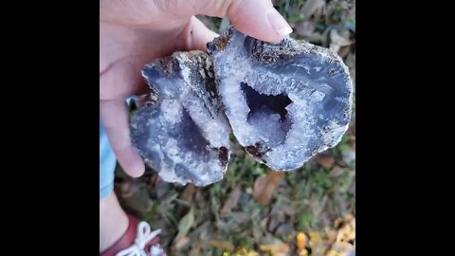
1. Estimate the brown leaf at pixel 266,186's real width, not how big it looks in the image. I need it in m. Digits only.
0.04
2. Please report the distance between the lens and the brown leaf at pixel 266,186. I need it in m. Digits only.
1.63
